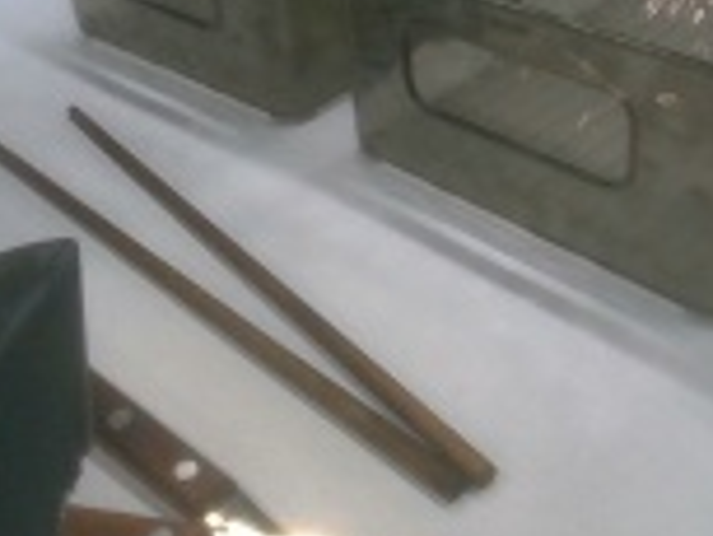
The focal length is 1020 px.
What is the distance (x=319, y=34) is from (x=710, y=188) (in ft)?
0.552

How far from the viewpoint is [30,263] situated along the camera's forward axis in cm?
9.2

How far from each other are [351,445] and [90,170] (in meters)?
0.171

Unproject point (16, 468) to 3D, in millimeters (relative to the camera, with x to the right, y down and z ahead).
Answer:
(-27, 16, 81)

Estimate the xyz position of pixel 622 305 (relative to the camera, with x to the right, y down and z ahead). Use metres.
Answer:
(0.075, 0.010, 0.290)

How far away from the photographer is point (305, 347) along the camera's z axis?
0.950 ft

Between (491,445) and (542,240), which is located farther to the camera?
(542,240)

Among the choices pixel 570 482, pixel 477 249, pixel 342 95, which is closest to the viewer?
pixel 570 482

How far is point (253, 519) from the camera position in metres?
0.238

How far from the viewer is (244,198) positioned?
0.351 m

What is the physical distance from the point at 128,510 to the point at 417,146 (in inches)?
6.08

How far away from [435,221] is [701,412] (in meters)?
0.108

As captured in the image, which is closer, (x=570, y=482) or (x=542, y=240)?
(x=570, y=482)

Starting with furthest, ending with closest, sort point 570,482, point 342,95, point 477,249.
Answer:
1. point 342,95
2. point 477,249
3. point 570,482

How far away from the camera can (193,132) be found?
0.388 m

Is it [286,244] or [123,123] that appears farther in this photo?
[123,123]

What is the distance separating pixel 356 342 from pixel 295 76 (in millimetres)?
127

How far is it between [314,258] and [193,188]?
64 millimetres

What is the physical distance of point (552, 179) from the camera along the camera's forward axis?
11.67 inches

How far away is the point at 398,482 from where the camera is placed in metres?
0.248

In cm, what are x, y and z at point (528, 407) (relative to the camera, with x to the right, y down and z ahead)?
(4.4, 3.6, 26.3)

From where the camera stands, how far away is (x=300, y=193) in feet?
1.147

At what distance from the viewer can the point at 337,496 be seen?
0.807 feet
